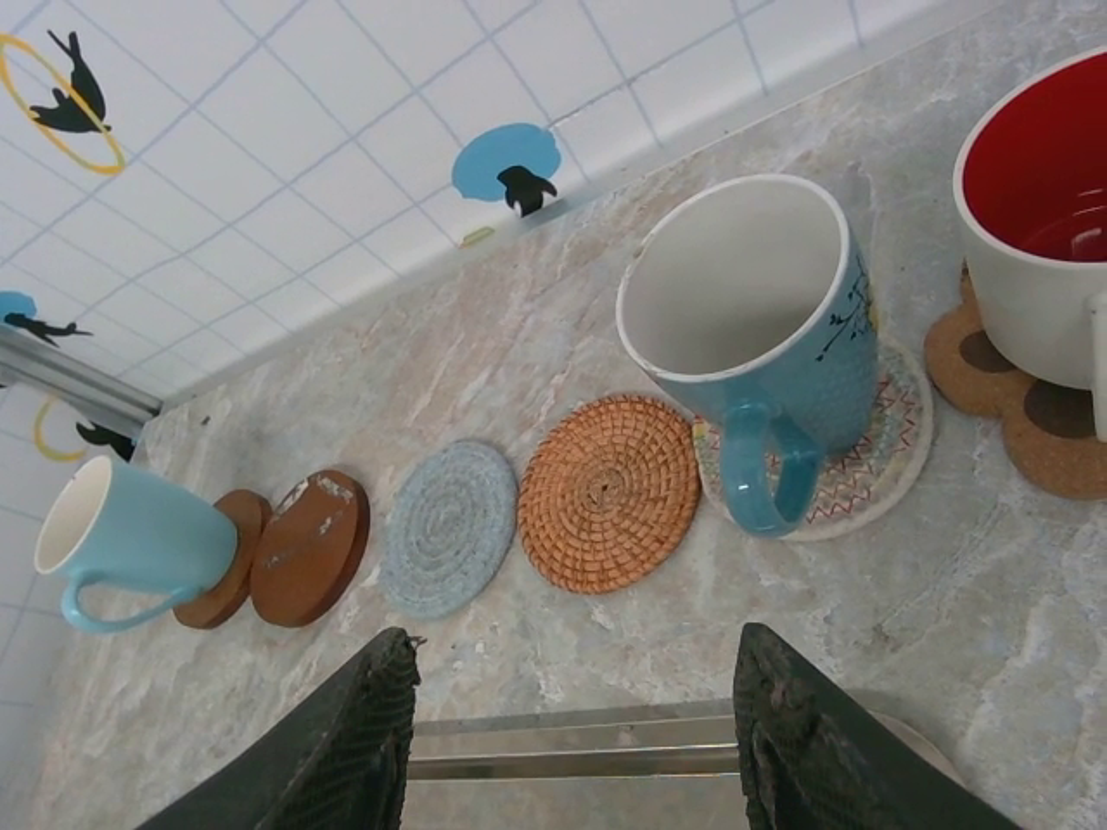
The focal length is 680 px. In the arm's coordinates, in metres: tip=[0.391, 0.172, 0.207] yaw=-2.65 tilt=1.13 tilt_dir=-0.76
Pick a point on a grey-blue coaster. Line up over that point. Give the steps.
Grey-blue coaster: pixel (450, 526)
Going straight down, the gripper lands at: (891, 773)
Gap right in the picture ≈ -0.209 m
Gap up in the picture ≈ 0.139 m
Picture right, in the arm's axes = (cos(yaw), sin(yaw)) = (cos(-2.65), sin(-2.65)) = (-0.882, -0.472)
Picture up, in the arm's axes = (-sin(yaw), cos(yaw)) = (0.472, -0.882)
Move = gap right * picture right + gap up * picture up = -0.209 * (-0.882, -0.472) + 0.139 * (0.472, -0.882) = (0.250, -0.024) m
Target = tip + move = (0.391, 0.172) + (0.250, -0.024) = (0.641, 0.148) m
Distance to move = sqrt(0.250^2 + (-0.024)^2) = 0.251 m
Lined up before moving (within 0.02 m)? 0.251 >= 0.02, so no
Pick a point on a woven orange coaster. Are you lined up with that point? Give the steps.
Woven orange coaster: pixel (606, 493)
Going straight down, the gripper lands at: (891, 773)
Gap right in the picture ≈ -0.104 m
Gap up in the picture ≈ 0.133 m
Picture right, in the arm's axes = (cos(yaw), sin(yaw)) = (cos(-2.65), sin(-2.65)) = (-0.882, -0.472)
Picture up, in the arm's axes = (-sin(yaw), cos(yaw)) = (0.472, -0.882)
Move = gap right * picture right + gap up * picture up = -0.104 * (-0.882, -0.472) + 0.133 * (0.472, -0.882) = (0.155, -0.068) m
Target = tip + move = (0.391, 0.172) + (0.155, -0.068) = (0.546, 0.104) m
Distance to move = sqrt(0.155^2 + (-0.068)^2) = 0.169 m
Lined up (within 0.02 m)? 0.169 >= 0.02, so no
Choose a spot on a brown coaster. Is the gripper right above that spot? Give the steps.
Brown coaster: pixel (307, 545)
Going straight down, the gripper lands at: (891, 773)
Gap right in the picture ≈ -0.335 m
Gap up in the picture ≈ 0.153 m
Picture right, in the arm's axes = (cos(yaw), sin(yaw)) = (cos(-2.65), sin(-2.65)) = (-0.882, -0.472)
Picture up, in the arm's axes = (-sin(yaw), cos(yaw)) = (0.472, -0.882)
Move = gap right * picture right + gap up * picture up = -0.335 * (-0.882, -0.472) + 0.153 * (0.472, -0.882) = (0.368, 0.023) m
Target = tip + move = (0.391, 0.172) + (0.368, 0.023) = (0.759, 0.195) m
Distance to move = sqrt(0.368^2 + 0.023^2) = 0.369 m
Lined up (within 0.02 m)? 0.369 >= 0.02, so no
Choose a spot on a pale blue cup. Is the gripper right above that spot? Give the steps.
Pale blue cup: pixel (130, 536)
Going straight down, the gripper lands at: (891, 773)
Gap right in the picture ≈ -0.411 m
Gap up in the picture ≈ 0.149 m
Picture right, in the arm's axes = (cos(yaw), sin(yaw)) = (cos(-2.65), sin(-2.65)) = (-0.882, -0.472)
Picture up, in the arm's axes = (-sin(yaw), cos(yaw)) = (0.472, -0.882)
Move = gap right * picture right + gap up * picture up = -0.411 * (-0.882, -0.472) + 0.149 * (0.472, -0.882) = (0.433, 0.063) m
Target = tip + move = (0.391, 0.172) + (0.433, 0.063) = (0.824, 0.235) m
Distance to move = sqrt(0.433^2 + 0.063^2) = 0.438 m
Lined up (within 0.02 m)? 0.438 >= 0.02, so no
